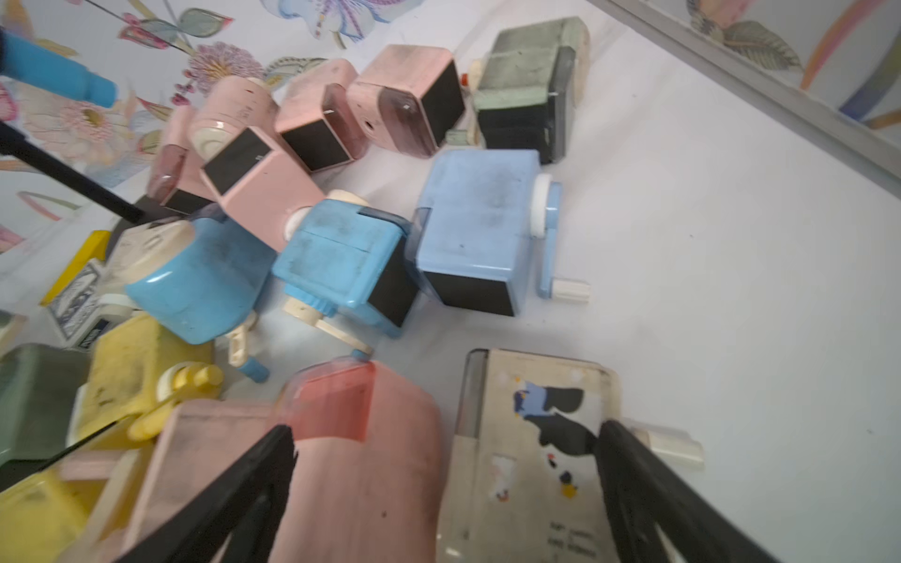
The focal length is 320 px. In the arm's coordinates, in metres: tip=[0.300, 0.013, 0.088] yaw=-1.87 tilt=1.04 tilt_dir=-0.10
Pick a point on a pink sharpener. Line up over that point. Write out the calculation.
Pink sharpener: pixel (362, 462)
Where the gripper would land: (469, 455)
Offset right in the image ≈ -0.034 m
Offset up in the image ≈ -0.003 m
Image right, in the arm's axes = (cos(yaw), sin(yaw)) = (cos(-1.87), sin(-1.87)) = (-0.295, -0.956)
Image up, in the arm's axes = (-sin(yaw), cos(yaw)) = (0.956, -0.295)
Move = offset right * image right + offset up * image up = -0.034 * (-0.295, -0.956) + (-0.003) * (0.956, -0.295) = (0.007, 0.033) m
Goal = tip + move = (0.300, 0.013) + (0.007, 0.033) = (0.307, 0.046) m
Distance to move = sqrt(0.007^2 + 0.033^2) = 0.034 m
Lined up before moving (within 0.02 m)? 0.034 >= 0.02, so no
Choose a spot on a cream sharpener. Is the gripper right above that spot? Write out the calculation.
Cream sharpener: pixel (531, 438)
Where the gripper would land: (469, 455)
Offset right in the image ≈ 0.024 m
Offset up in the image ≈ 0.005 m
Image right, in the arm's axes = (cos(yaw), sin(yaw)) = (cos(-1.87), sin(-1.87)) = (-0.295, -0.956)
Image up, in the arm's axes = (-sin(yaw), cos(yaw)) = (0.956, -0.295)
Move = offset right * image right + offset up * image up = 0.024 * (-0.295, -0.956) + 0.005 * (0.956, -0.295) = (-0.002, -0.024) m
Goal = tip + move = (0.300, 0.013) + (-0.002, -0.024) = (0.298, -0.011) m
Distance to move = sqrt((-0.002)^2 + (-0.024)^2) = 0.024 m
Lined up (within 0.02 m)? 0.024 >= 0.02, so no
